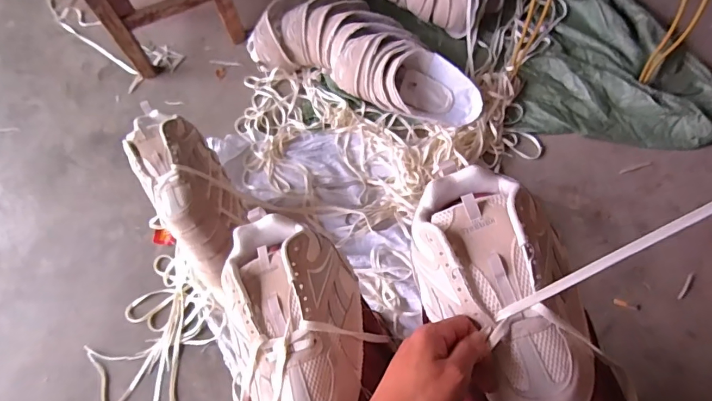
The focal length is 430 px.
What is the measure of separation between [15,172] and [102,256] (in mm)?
361

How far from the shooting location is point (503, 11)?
4.175 ft

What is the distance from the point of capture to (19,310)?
3.266ft

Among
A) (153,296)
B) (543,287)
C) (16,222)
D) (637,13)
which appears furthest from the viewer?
(637,13)

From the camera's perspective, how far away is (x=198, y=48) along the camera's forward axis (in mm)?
1270

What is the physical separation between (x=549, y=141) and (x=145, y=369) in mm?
1085

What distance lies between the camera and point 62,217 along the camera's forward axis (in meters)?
1.08

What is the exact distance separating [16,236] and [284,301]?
0.97 metres

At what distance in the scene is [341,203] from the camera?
102.4 cm

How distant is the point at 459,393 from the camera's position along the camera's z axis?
323mm

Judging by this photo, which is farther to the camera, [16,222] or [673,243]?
[16,222]

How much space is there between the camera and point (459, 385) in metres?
0.32

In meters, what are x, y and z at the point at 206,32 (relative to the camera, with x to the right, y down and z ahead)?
(-0.434, -0.487, 1.289)

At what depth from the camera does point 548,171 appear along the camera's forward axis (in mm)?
1090

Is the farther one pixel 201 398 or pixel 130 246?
pixel 130 246

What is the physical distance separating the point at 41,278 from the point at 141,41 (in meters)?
0.69

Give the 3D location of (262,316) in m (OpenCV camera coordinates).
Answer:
(-0.097, 0.121, 0.447)

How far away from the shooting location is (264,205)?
1006 millimetres

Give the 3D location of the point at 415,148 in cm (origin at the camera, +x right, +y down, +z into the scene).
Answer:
(14.5, -12.4, 105.3)

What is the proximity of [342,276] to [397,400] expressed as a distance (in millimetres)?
181

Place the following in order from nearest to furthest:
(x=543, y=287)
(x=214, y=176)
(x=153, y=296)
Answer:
(x=543, y=287), (x=214, y=176), (x=153, y=296)

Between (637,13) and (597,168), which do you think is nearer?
(597,168)

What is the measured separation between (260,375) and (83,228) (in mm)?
859
